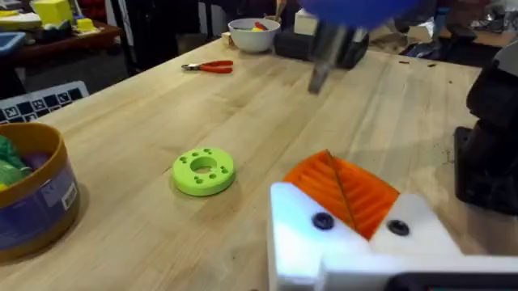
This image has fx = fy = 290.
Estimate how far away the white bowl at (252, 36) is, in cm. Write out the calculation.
True size ≈ 12.4 cm
Edges: (231, 35), (274, 35)
Size in the image = 274 − 231 = 43 px
Depth = focal length × true size / size in the image = 290 × 12.4 / 43 = 83.6 cm
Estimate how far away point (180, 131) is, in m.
0.529
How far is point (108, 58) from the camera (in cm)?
346.9
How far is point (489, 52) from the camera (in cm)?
141.2
